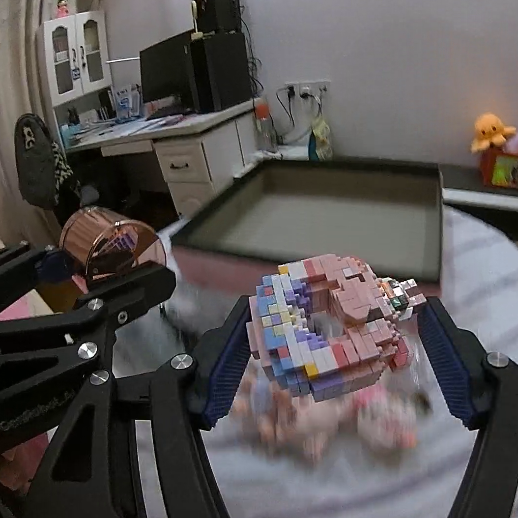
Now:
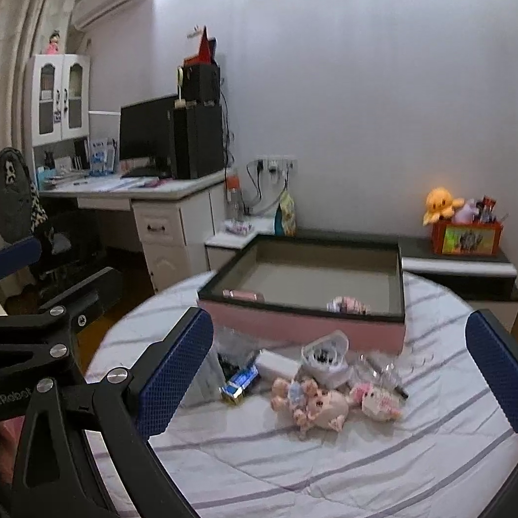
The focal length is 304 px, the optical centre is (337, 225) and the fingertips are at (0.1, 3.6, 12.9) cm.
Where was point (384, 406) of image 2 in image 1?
[389, 429]
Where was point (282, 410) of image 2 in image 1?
[246, 419]
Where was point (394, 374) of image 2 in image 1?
[418, 368]
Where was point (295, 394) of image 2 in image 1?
[258, 398]
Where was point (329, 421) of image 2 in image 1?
[304, 442]
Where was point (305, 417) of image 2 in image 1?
[273, 434]
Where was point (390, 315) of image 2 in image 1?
[421, 271]
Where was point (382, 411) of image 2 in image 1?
[385, 436]
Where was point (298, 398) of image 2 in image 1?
[262, 405]
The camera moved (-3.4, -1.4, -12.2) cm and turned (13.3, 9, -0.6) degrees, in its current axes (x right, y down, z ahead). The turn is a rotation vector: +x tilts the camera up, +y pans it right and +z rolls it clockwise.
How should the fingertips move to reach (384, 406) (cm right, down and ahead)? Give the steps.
Match in image 1: (389, 429)
Lens distortion: noticeable, but triangulation still works here
Without the rotation = (389, 429) rotated by (-13.3, -9, 0.6) degrees = (344, 548)
Shift in y = 548 − 406 = 142 px
Pixels from centre = 548 − 225 = 323 px
Depth = (focal length × move down − pixels from centre × move ahead) ÷ shift = (304 × (-1.4) − 323 × (-12.2)) ÷ 142 = (-425.6 − (-3940.6)) ÷ 142 = 3515 ÷ 142 = 24.8 cm
Right of the camera ≈ 4.5 cm
Down from the camera ≈ 17.1 cm
From the fingertips = (right, down, depth) − fingertips = (4.5, 17.1, 24.8) − (0.1, 3.6, 12.9) = (4.4, 13.5, 11.9) cm
Between the fingers? no
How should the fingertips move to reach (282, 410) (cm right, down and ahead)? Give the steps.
Match in image 1: (246, 419)
Lens distortion: noticeable, but triangulation still works here
Without the rotation = (246, 419) rotated by (-13.3, -9, 0.6) degrees = (160, 558)
Shift in y = 558 − 410 = 148 px
Pixels from centre = 558 − 225 = 333 px
Depth = (focal length × move down − pixels from centre × move ahead) ÷ shift = (304 × (-1.4) − 333 × (-12.2)) ÷ 148 = (-425.6 − (-4062.6)) ÷ 148 = 3637 ÷ 148 = 24.6 cm
Right of the camera ≈ -5.2 cm
Down from the camera ≈ 17.5 cm
From the fingertips = (right, down, depth) − fingertips = (-5.2, 17.5, 24.6) − (0.1, 3.6, 12.9) = (-5.3, 13.9, 11.7) cm
Between the fingers? no
